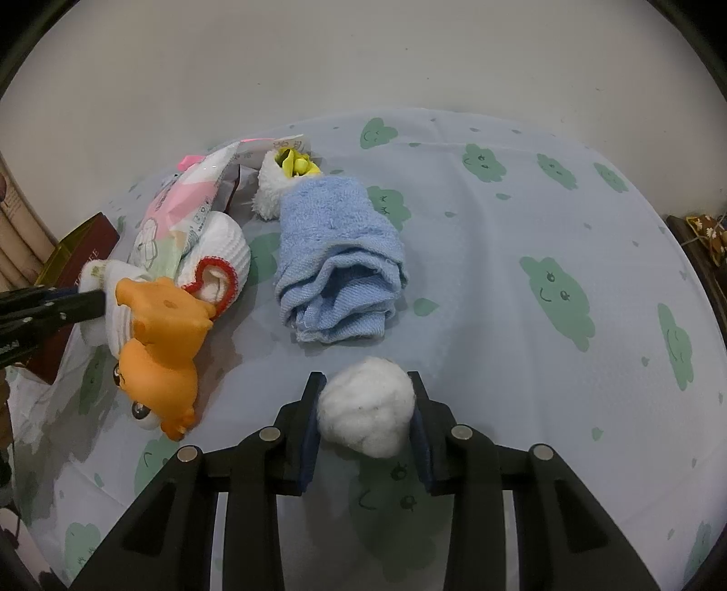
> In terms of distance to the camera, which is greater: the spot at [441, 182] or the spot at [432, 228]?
The spot at [441, 182]
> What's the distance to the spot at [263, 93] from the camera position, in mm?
288mm
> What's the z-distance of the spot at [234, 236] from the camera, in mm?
162mm
